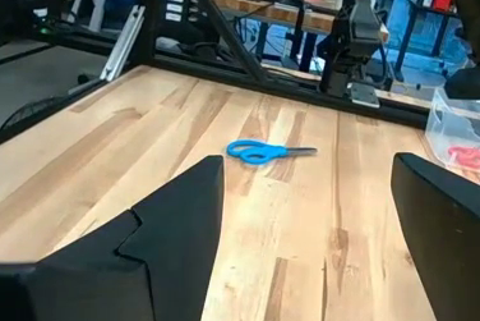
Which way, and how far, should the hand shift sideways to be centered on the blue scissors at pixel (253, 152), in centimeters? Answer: Left by 4.5 centimeters.
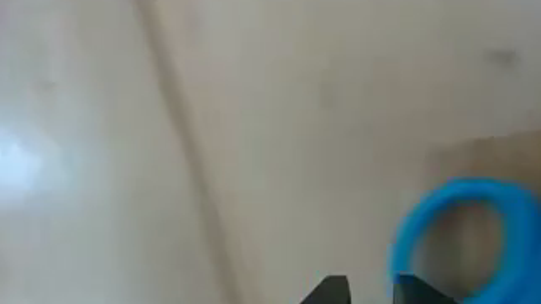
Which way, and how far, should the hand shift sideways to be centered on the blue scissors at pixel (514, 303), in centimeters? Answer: Right by 3.1 centimeters.
